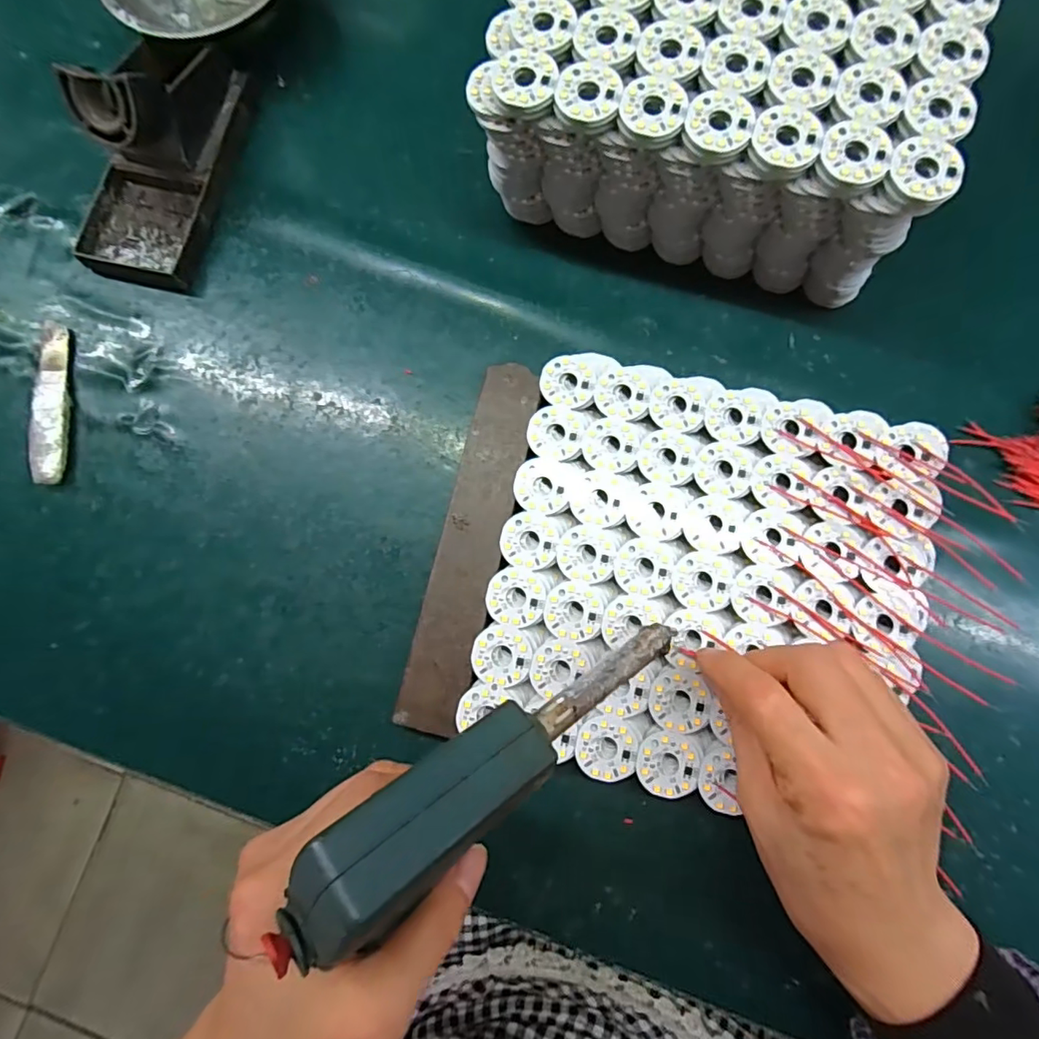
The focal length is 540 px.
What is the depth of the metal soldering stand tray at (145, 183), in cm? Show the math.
Endpoints: (150, 41), (150, 286)
Physical size ≈ 14.7 cm
Apparent size = 286 - 41 = 245 px
Distance from the camera = focal length × physical size / apparent size = 540 × 14.7 / 245 = 32.4 cm
